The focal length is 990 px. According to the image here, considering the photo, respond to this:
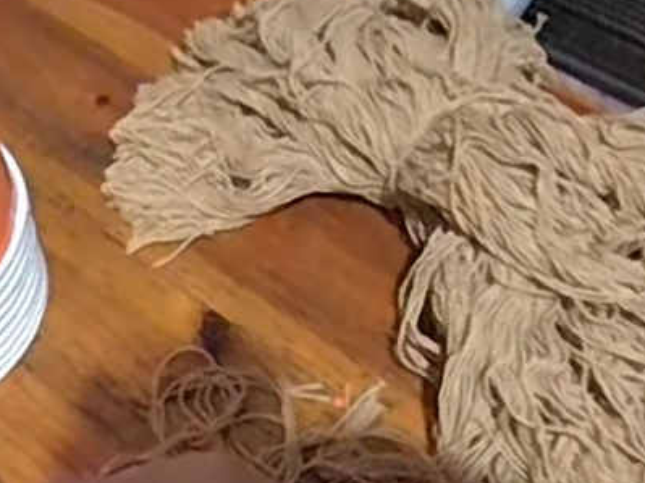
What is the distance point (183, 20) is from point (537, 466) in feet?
1.322

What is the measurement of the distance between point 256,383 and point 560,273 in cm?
15.8

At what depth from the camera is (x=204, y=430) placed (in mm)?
482

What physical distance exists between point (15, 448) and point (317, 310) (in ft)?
0.575

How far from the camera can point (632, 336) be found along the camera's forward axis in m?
0.475

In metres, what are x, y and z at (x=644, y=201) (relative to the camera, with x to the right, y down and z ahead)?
(0.152, -0.017, 0.491)

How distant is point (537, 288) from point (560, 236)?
28 millimetres

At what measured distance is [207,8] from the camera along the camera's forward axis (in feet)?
2.316

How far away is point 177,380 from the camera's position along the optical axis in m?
0.499

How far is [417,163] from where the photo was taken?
0.530 meters

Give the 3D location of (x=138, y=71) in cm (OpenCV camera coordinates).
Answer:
(-12.3, -11.0, 65.7)

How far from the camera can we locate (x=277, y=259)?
1.841 feet

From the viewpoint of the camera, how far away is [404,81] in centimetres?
55.2

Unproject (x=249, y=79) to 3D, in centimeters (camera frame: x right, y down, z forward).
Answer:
(-4.5, -9.4, 59.8)

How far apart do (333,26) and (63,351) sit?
0.793ft

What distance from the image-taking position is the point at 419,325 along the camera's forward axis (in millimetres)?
522

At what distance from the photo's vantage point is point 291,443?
0.476 metres
